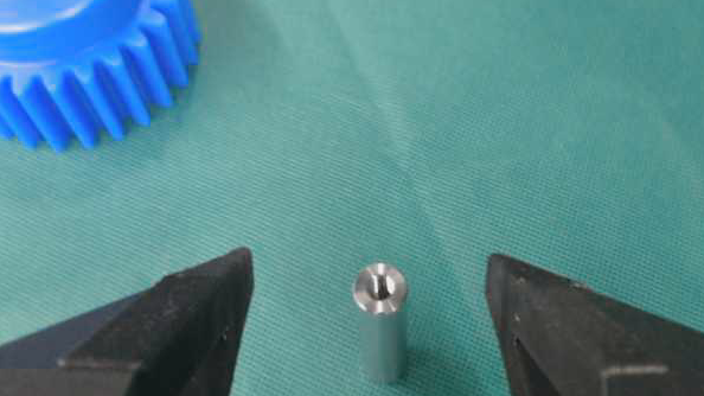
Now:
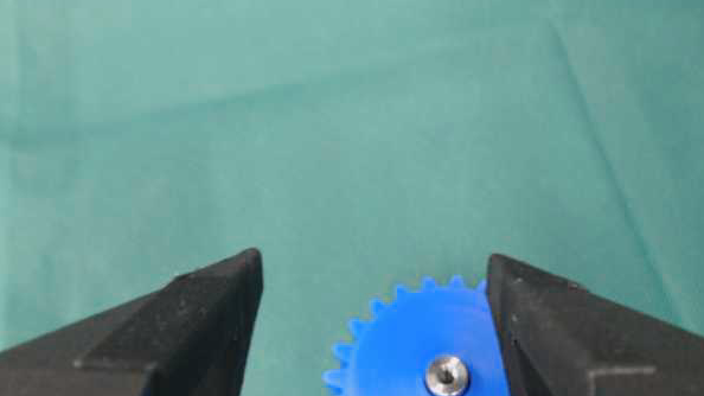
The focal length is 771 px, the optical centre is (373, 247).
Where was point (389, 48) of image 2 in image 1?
out of view
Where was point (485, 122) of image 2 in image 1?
out of view
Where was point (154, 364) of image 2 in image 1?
on the gripper
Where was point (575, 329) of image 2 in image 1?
on the gripper
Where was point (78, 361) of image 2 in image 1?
on the gripper
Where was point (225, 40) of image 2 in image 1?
out of view
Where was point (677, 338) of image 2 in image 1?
on the gripper
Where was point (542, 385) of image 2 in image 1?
on the gripper
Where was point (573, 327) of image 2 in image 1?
on the gripper
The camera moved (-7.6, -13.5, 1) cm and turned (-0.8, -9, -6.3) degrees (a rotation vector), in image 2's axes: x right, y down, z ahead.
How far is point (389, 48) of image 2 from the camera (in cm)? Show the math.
Match in image 1: out of view, so can't triangulate
Estimated depth ≈ 34.1 cm
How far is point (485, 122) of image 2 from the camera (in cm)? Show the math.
Match in image 1: out of view, so can't triangulate
Estimated depth ≈ 31.7 cm
